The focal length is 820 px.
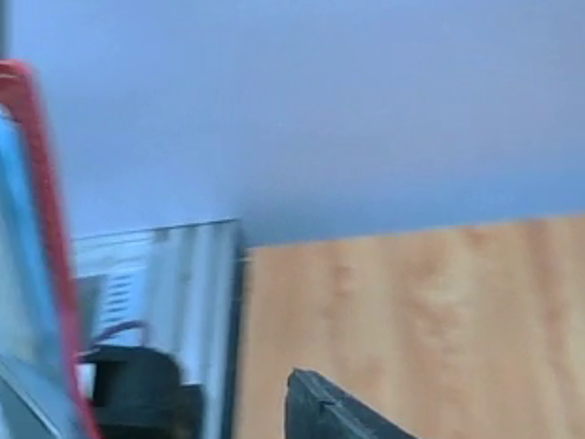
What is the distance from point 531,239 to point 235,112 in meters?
0.281

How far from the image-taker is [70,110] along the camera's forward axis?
75.3 centimetres

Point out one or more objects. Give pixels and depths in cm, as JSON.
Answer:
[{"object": "card holder", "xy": [17, 269], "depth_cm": 18.4}]

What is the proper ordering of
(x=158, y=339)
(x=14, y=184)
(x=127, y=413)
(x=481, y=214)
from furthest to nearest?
(x=481, y=214), (x=158, y=339), (x=127, y=413), (x=14, y=184)

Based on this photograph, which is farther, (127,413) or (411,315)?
(411,315)

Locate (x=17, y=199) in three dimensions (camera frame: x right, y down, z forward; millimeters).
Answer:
(-63, -5, 181)

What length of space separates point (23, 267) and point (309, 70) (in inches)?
22.31

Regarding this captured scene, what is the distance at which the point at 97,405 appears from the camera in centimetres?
52.4

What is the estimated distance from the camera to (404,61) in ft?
2.374

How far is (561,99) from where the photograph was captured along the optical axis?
748 millimetres

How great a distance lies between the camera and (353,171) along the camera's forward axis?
2.625 ft

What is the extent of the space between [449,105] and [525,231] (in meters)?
0.132

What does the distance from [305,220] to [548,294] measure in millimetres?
236

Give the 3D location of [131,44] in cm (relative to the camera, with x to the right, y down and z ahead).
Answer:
(-14.1, -15.2, 70.8)

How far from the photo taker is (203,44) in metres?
0.709

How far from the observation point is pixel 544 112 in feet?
2.478

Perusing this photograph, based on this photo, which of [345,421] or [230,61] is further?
[230,61]

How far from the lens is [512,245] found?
30.28 inches
